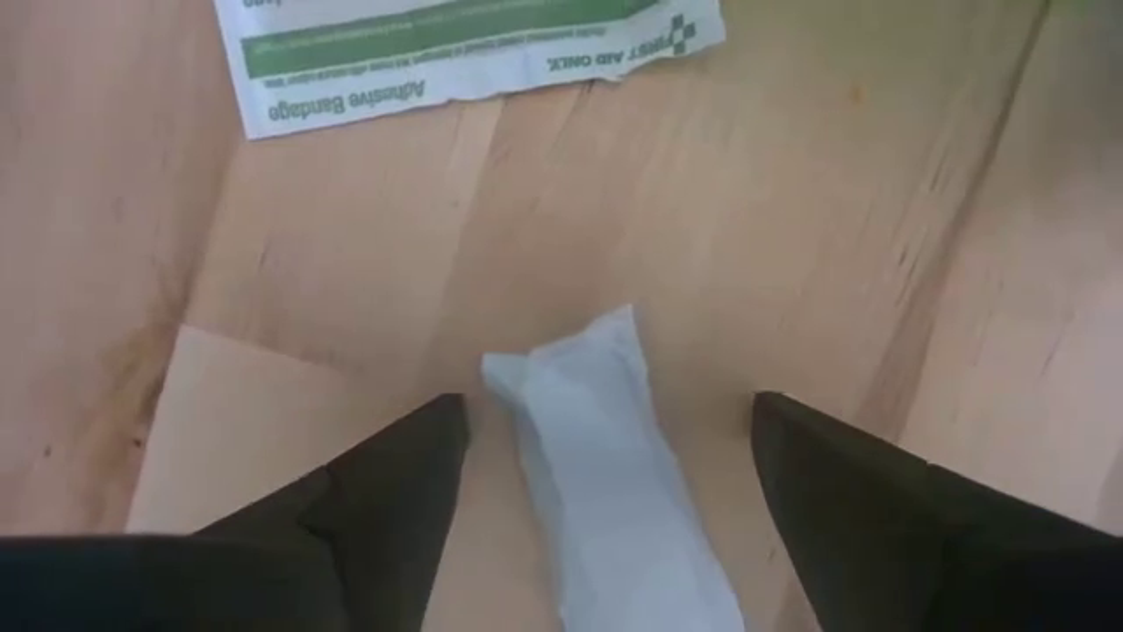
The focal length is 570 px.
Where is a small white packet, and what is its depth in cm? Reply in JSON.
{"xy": [606, 464], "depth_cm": 11.0}
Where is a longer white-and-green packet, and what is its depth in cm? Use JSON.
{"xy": [458, 55], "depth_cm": 10.4}
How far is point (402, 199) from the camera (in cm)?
10.7
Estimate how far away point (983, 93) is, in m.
0.11
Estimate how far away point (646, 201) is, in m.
0.11
